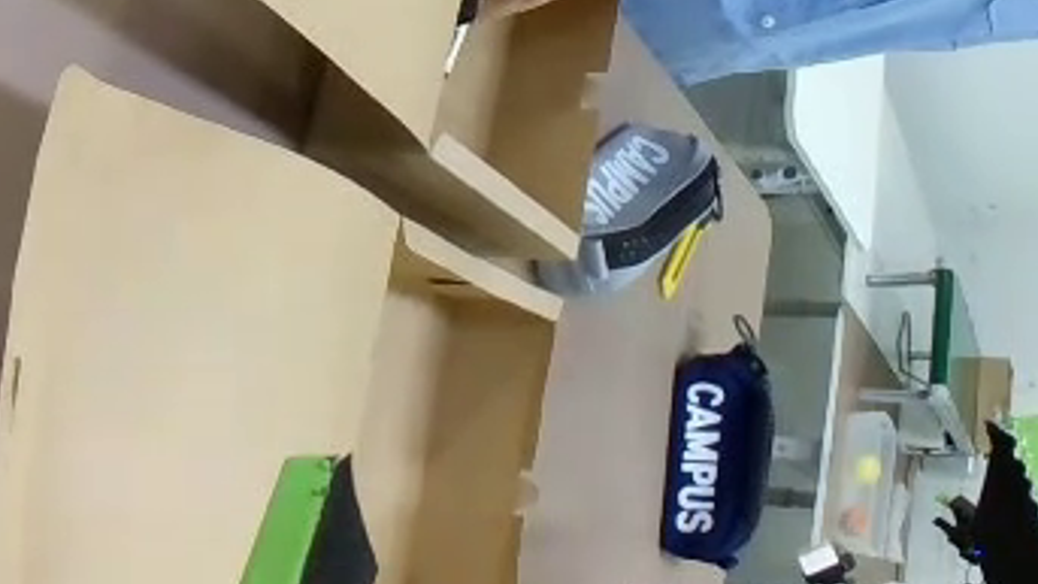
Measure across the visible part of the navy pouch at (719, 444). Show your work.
Physical span ≈ 21.8 cm
Opposite edges: (709, 562), (728, 351)
Span in pixels = √((728 - 709)² + (562 - 351)²) = 212 px
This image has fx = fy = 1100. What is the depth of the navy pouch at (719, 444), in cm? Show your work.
Distance = focal length × physical span / span in pixels = 1100 × 21.8 / 212 = 113.1 cm
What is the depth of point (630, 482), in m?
0.98
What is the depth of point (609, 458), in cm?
94.5
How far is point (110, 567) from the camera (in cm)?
35.7
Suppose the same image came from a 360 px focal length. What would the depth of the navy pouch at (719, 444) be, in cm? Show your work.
Distance = focal length × physical span / span in pixels = 360 × 21.8 / 212 = 37.0 cm
